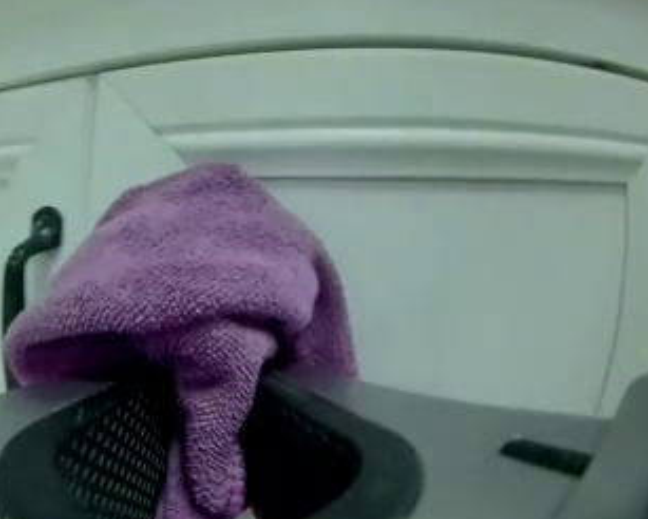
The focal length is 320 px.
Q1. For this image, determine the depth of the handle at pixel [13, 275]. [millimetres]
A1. about 85 millimetres

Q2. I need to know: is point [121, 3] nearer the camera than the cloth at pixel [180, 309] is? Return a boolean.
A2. false

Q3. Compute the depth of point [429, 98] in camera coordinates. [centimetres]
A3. about 11.8 centimetres

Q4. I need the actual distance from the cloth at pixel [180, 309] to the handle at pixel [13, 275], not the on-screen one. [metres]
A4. about 0.083 metres

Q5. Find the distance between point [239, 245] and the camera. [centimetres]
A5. about 9.0 centimetres

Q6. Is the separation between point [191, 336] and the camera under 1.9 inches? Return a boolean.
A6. false

